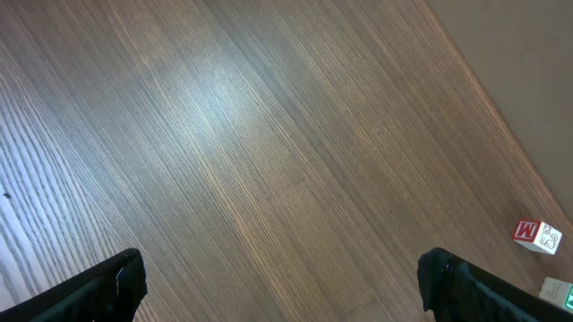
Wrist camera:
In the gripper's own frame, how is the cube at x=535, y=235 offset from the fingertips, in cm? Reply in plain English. Using the gripper's own axes, the move from the fingertips to the cube at x=535, y=235 is 30.0 centimetres right, 16.1 centimetres down and 20.3 centimetres forward.
